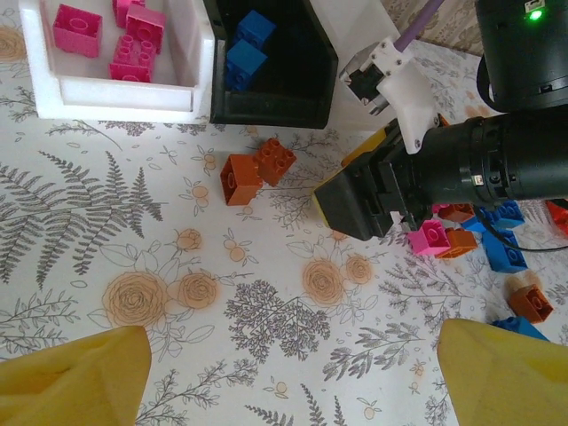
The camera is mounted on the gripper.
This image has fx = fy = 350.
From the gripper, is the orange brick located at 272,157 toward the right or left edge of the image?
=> left
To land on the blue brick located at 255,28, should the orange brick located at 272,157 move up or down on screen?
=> up
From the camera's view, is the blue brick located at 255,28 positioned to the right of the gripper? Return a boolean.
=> false
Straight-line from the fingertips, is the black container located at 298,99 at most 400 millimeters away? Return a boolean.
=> true
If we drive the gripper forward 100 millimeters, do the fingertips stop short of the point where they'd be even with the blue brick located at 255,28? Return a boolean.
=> true
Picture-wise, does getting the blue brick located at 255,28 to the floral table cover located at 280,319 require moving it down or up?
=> down
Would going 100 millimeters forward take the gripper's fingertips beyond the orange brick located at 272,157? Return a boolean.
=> false
